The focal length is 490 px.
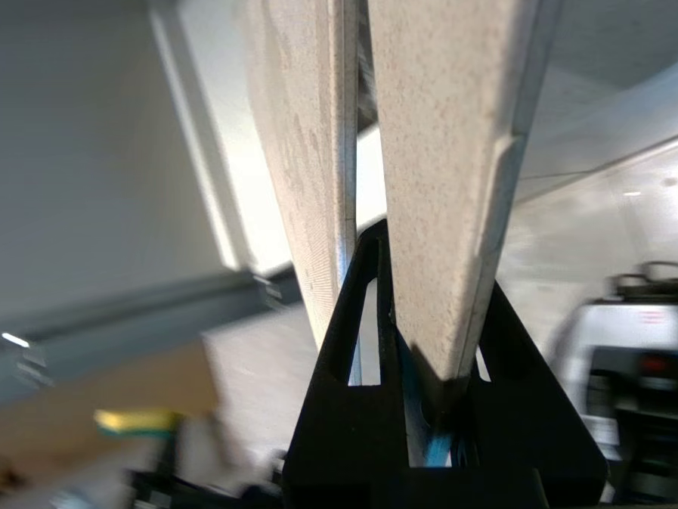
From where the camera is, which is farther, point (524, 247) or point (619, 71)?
point (524, 247)

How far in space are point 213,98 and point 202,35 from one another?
11.4 centimetres

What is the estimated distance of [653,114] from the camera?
383 millimetres

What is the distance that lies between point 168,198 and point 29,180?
184mm

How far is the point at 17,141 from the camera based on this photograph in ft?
2.24

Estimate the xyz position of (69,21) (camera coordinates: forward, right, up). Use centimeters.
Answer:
(78.2, -42.4, 36.8)

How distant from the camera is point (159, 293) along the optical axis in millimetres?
724

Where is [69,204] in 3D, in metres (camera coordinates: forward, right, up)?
(0.696, -0.375, 0.070)

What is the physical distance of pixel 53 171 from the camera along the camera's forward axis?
69.6cm

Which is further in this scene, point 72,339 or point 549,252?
point 72,339

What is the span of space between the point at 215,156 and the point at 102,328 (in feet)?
1.08

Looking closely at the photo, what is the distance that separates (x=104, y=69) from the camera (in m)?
0.79

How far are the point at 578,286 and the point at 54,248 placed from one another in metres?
0.65

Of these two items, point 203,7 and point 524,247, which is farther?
point 203,7

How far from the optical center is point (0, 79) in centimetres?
69.7

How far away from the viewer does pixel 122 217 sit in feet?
2.39

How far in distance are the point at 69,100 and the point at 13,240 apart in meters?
0.23

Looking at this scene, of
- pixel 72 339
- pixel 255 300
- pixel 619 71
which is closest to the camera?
pixel 619 71

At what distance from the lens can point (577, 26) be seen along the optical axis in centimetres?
41.6

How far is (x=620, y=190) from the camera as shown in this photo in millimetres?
410

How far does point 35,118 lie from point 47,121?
0.01 meters

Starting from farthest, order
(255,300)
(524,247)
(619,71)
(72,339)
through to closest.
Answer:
(255,300) > (72,339) > (524,247) > (619,71)

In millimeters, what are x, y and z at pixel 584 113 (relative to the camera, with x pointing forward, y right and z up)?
(424, 220, 126)
